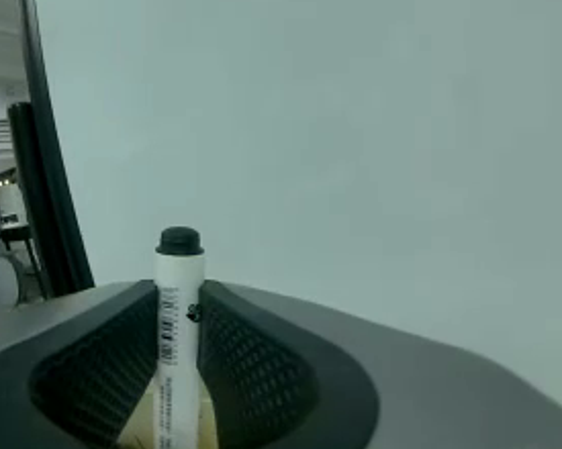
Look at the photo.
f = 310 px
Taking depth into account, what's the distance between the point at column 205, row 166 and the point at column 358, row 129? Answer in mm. 76 mm.
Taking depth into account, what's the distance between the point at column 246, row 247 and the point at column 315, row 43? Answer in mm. 105 mm.
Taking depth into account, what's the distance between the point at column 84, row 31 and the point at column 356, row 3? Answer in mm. 159 mm.
